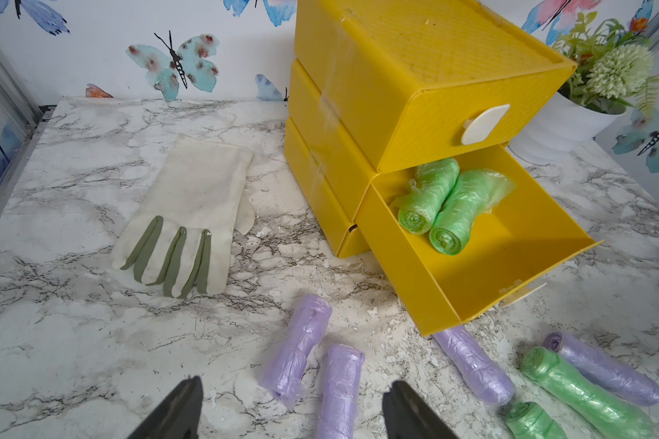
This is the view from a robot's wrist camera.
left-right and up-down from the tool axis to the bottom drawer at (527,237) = Right by 10.9 inches; down by 1.9 inches.
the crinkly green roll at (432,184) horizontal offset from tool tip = Right by 6.2 inches.
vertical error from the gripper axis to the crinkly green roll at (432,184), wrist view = Up by 0.3 inches.
